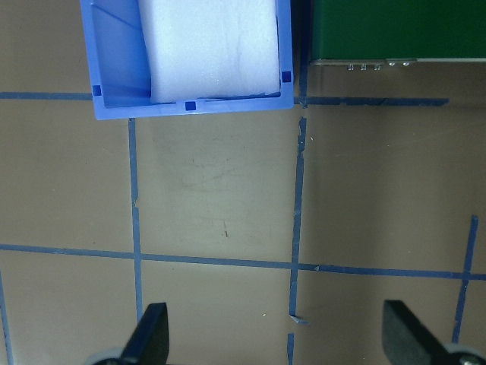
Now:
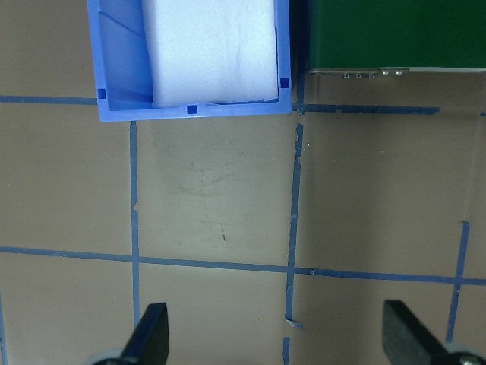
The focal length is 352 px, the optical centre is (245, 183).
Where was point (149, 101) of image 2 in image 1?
[148, 96]
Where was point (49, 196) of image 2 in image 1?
[49, 194]
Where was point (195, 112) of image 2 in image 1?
[194, 108]
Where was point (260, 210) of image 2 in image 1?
[262, 206]
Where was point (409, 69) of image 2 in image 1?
[417, 60]
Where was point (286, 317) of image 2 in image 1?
[290, 313]
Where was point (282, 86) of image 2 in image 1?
[284, 80]
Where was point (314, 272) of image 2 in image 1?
[319, 268]
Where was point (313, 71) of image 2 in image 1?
[316, 62]
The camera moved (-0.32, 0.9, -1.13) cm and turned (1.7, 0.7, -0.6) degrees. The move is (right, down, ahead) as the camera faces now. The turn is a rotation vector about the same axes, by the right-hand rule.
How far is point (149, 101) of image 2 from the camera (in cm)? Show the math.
Same point in image 1: (148, 96)
Lens distortion: small
Without the rotation = (148, 96) rotated by (-1.7, -0.7, 0.6) degrees = (145, 106)
Parallax in y = 106 − 101 = 5 px, too small to triangulate
Estimated depth ≈ 47.6 cm
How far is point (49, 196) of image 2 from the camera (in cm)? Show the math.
Same point in image 1: (49, 194)
Lens distortion: small
Without the rotation = (49, 194) rotated by (-1.7, -0.7, 0.6) degrees = (43, 202)
Parallax in x = 43 − 49 = -6 px, too small to triangulate
Estimated depth ≈ 54.3 cm
